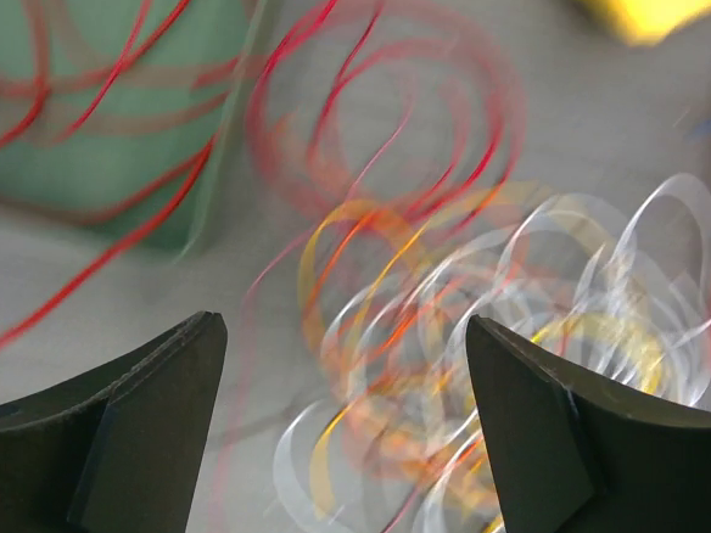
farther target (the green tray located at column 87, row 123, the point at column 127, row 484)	The green tray located at column 87, row 123.
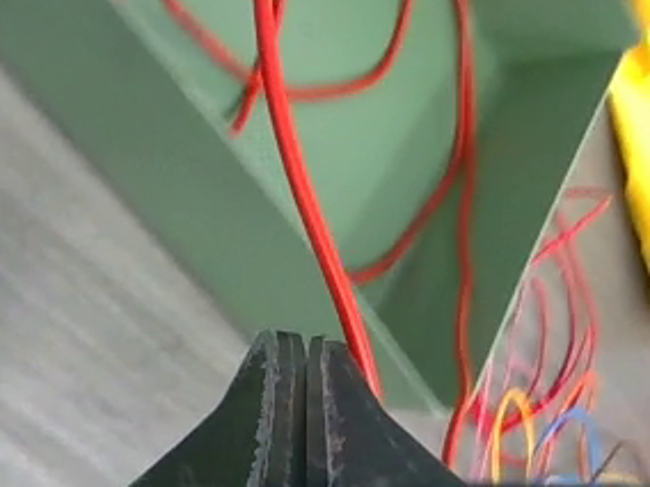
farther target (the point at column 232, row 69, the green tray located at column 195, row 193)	The point at column 232, row 69.
